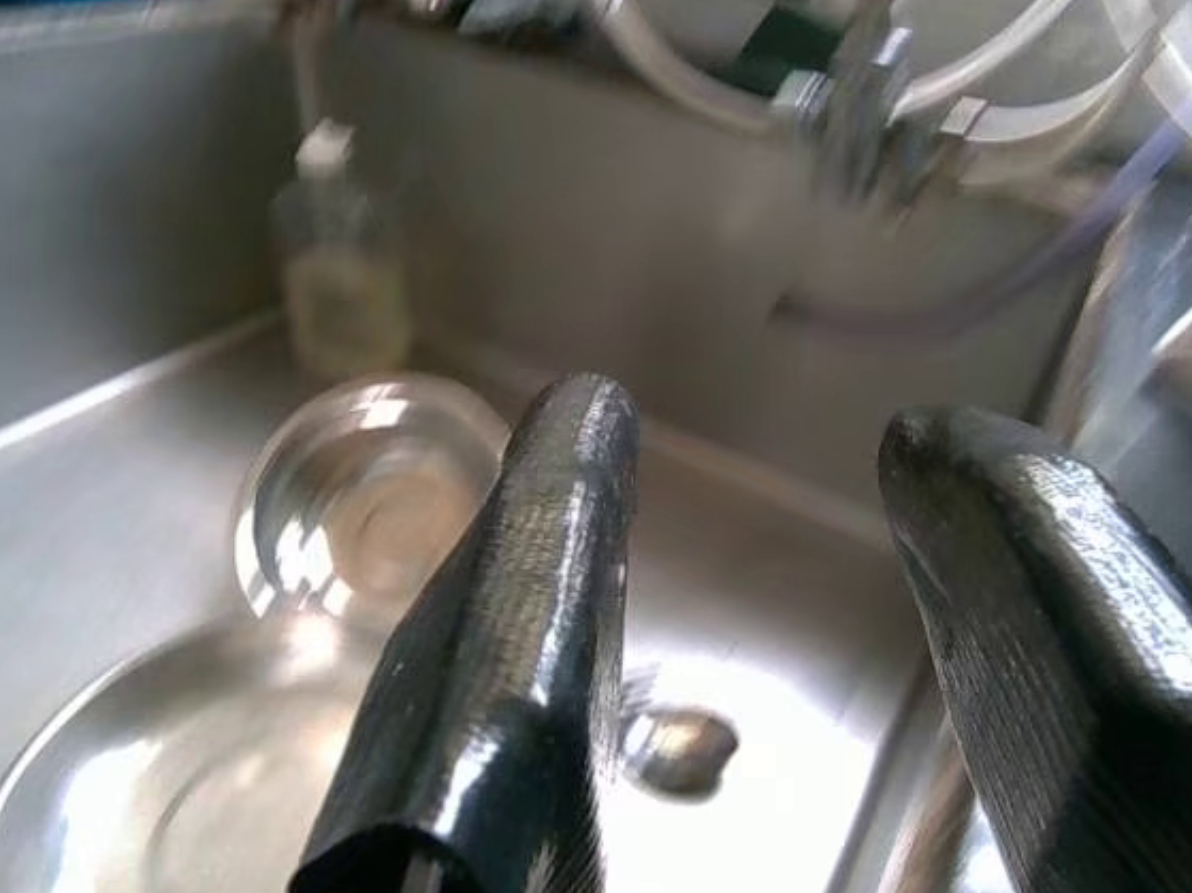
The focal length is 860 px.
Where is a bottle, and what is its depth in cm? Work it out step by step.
Pixel: (348, 301)
Edge pixels: (283, 256), (399, 240)
Apparent span = sqrt((399 - 283)**2 + (256 - 240)**2) = 117 px
True span ~ 7.5 cm
Depth = focal length * true span / apparent span = 860 * 7.5 / 117 = 55.1 cm
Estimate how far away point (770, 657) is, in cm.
44.7
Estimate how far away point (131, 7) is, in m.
0.503
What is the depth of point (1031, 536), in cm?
6.6
